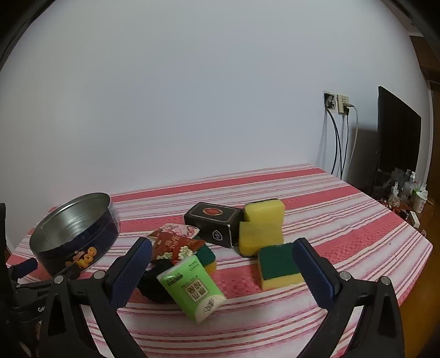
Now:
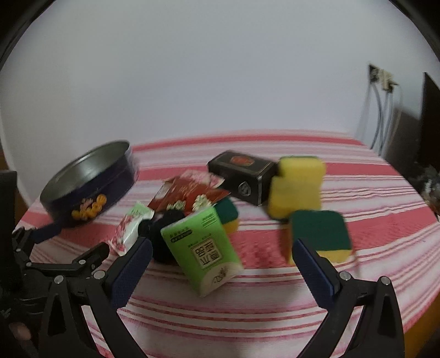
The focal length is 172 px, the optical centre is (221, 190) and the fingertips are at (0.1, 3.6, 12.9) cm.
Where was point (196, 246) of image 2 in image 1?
[187, 286]
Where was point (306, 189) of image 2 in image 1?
[269, 228]
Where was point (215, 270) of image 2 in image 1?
[204, 302]
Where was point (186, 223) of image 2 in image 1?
[177, 269]
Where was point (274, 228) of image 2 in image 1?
[246, 264]
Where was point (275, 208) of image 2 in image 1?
[245, 248]
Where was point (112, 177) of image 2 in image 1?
[100, 230]
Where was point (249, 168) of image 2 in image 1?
[219, 217]
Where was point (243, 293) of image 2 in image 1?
[230, 317]
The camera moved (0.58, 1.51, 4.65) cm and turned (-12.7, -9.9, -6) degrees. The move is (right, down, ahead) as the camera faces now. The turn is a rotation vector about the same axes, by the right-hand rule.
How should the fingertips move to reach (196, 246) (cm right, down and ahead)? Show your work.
Same point in image 1: (187, 286)
Lens distortion: too large to triangulate
Depth by eye ≈ 13.1 cm
Right of the camera ≈ -2.0 cm
Down from the camera ≈ 4.5 cm
Offset = (right, down, depth) − fingertips = (-2.0, 4.5, 13.1) − (0.1, 3.6, 12.9) = (-2.1, 0.9, 0.2) cm
Between the fingers? maybe
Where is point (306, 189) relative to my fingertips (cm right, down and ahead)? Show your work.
Same point in image 1: (269, 228)
Lens distortion: small
With the camera's turn undone = (269, 228) rotated by (12.7, 9.9, 6) degrees = (299, 197)
Shift in y = 197 − 189 = 8 px, too small to triangulate
Depth by eye ≈ 20.1 cm
Right of the camera ≈ 10.9 cm
Down from the camera ≈ -0.1 cm
Offset = (right, down, depth) − fingertips = (10.9, -0.1, 20.1) − (0.1, 3.6, 12.9) = (10.8, -3.7, 7.2) cm
Between the fingers? no
